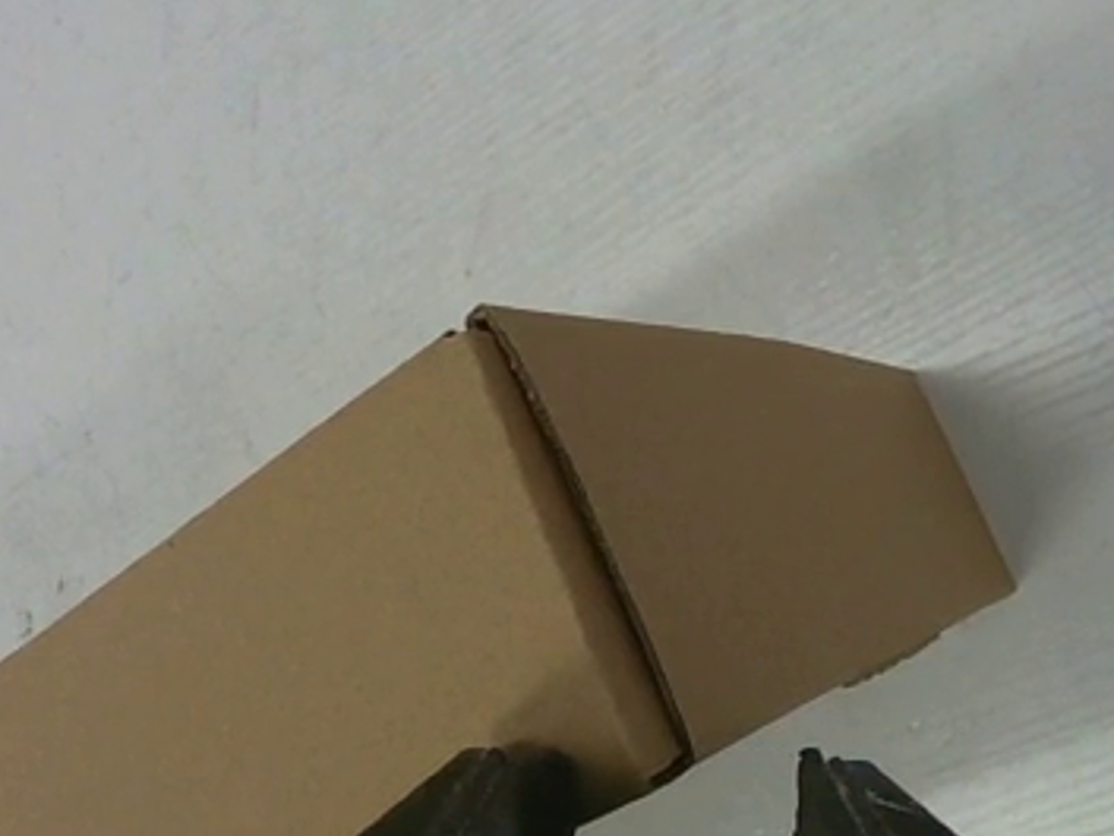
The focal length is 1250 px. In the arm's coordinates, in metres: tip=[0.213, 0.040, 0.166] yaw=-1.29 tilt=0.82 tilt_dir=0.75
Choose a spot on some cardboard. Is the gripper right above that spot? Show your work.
Cardboard: pixel (601, 541)
Spot straight below the gripper: (644, 701)
Offset right in the image ~ -0.006 m
Offset up in the image ~ 0.018 m
Image right, in the arm's axes = (cos(yaw), sin(yaw)) = (cos(-1.29), sin(-1.29)) = (0.277, -0.961)
Image up, in the arm's axes = (-sin(yaw), cos(yaw)) = (0.961, 0.277)
Move = offset right * image right + offset up * image up = -0.006 * (0.277, -0.961) + 0.018 * (0.961, 0.277) = (0.016, 0.011) m
New position = tip + move = (0.213, 0.040) + (0.016, 0.011) = (0.229, 0.051) m
Length of the move = sqrt(0.016**2 + 0.011**2) = 0.019 m
Lined up (within 0.02 m)? 0.019 < 0.02, so yes
